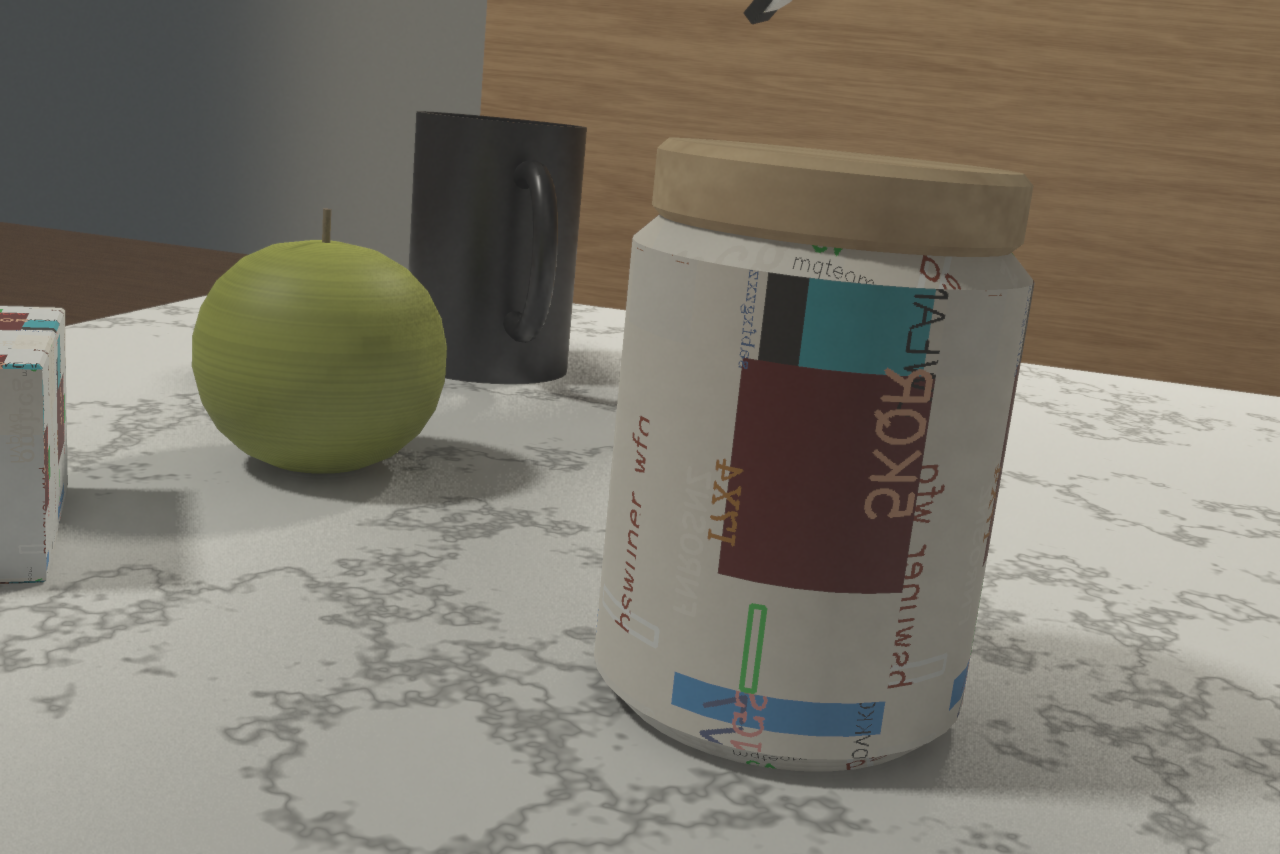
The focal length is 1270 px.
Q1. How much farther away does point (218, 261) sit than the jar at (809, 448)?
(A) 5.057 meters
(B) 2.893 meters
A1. A

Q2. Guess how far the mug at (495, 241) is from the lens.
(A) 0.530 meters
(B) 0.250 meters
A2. A

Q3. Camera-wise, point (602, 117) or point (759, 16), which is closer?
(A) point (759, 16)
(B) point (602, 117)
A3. A

